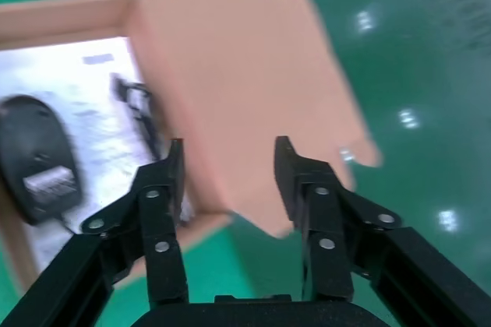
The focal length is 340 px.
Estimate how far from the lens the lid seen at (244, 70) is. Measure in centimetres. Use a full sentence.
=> Along the camera's viewing axis, the lid seen at (244, 70) is 36.8 centimetres out.
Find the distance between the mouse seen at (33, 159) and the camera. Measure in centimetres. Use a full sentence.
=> From the lens, the mouse seen at (33, 159) is about 27.3 centimetres away.
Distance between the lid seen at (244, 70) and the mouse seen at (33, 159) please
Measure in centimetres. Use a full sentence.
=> The mouse seen at (33, 159) lies at a distance from the lid seen at (244, 70) of about 22.3 centimetres.
